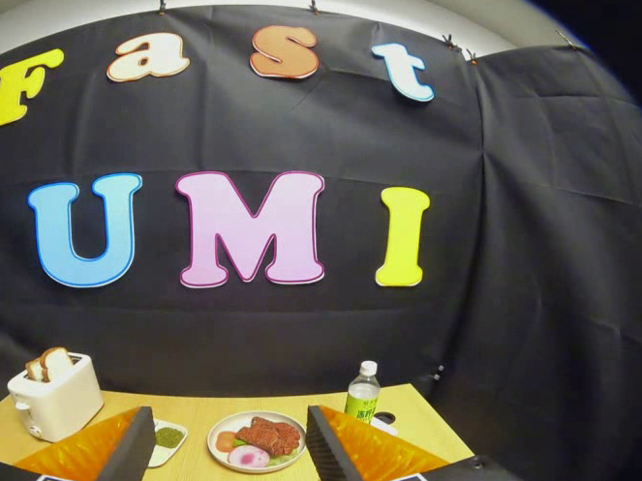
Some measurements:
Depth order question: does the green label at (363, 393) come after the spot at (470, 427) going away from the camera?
no
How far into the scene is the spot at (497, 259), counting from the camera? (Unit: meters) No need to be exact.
It's roughly 0.87m from the lens.
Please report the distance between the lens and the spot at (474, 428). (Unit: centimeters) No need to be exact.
I'd say 76cm.
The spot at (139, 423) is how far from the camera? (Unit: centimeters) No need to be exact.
9cm from the camera.
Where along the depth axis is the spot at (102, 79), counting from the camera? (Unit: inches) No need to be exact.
I'd say 25in.
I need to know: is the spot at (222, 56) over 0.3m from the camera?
yes
